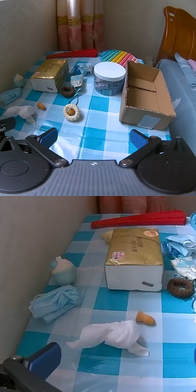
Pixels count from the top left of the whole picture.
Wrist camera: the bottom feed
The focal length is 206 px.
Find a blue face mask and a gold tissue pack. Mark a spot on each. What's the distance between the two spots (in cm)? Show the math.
Blue face mask: pixel (56, 304), depth ≈ 31.4 cm
Gold tissue pack: pixel (134, 257), depth ≈ 33.1 cm
Gap in the image plane ≈ 14.6 cm
Depth gap = 33.1 - 31.4 = 1.7 cm
Straight-line distance = √(gap in the image plane² + depth gap²) = √(14.6² + 1.7²) = 14.7 cm
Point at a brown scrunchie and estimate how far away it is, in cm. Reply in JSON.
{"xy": [181, 289], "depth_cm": 36.1}
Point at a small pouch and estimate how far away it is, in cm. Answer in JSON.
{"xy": [187, 268], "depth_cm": 37.1}
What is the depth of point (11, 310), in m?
0.271
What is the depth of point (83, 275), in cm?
40.1
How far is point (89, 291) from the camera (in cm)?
36.6
